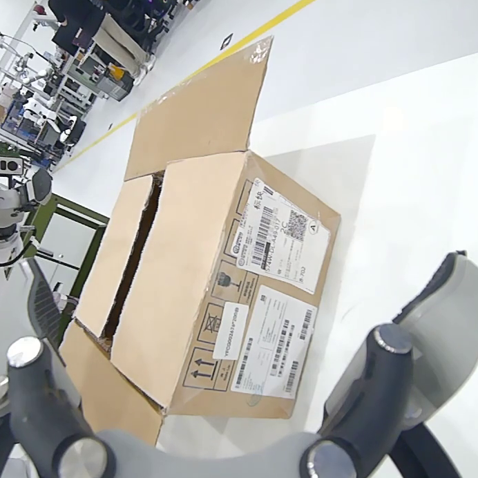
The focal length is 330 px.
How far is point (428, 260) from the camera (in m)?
0.292
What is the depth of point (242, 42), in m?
2.338
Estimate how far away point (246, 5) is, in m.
2.563
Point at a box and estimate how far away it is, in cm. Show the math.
Position in the image: (205, 286)
Endpoints: (169, 413), (264, 40)
Apparent size = sqrt((264 - 169)^2 + (413 - 40)^2) = 385 px
True size ≈ 34.3 cm
Distance = focal length * true size / apparent size = 330 * 34.3 / 385 = 29.4 cm
